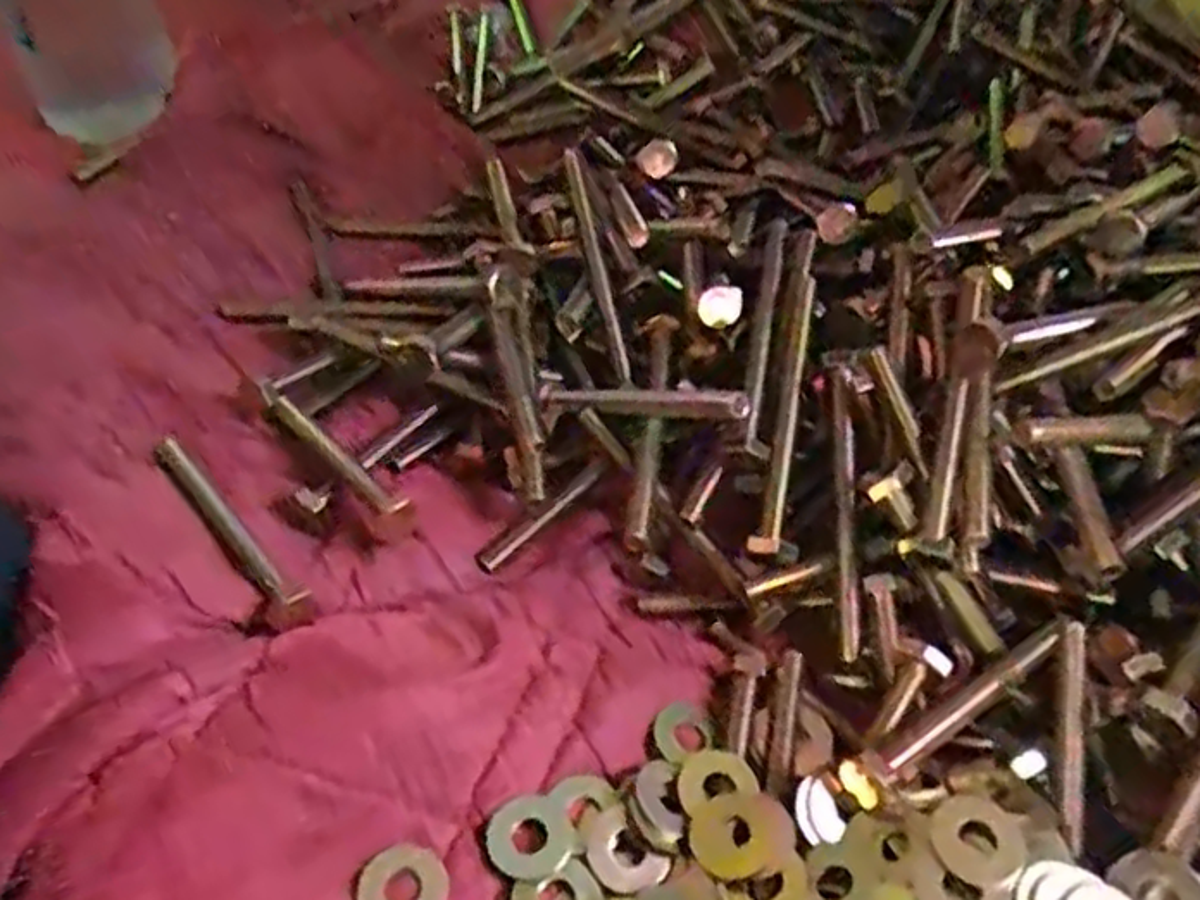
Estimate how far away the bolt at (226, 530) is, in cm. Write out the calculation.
Edges: (154, 449), (302, 621)
Physical size ≈ 7.8 cm
Apparent size = √((302 − 154)² + (621 − 449)²) = 227 px
Focal length ≈ 1000 px
Depth = focal length × physical size ÷ apparent size = 1000 × 7.8 ÷ 227 = 34.4 cm
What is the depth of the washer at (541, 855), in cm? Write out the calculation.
Edges: (484, 836), (575, 836)
Physical size ≈ 2.6 cm
Apparent size = 575 − 484 = 91 px
Depth = focal length × physical size ÷ apparent size = 1000 × 2.6 ÷ 91 = 28.6 cm
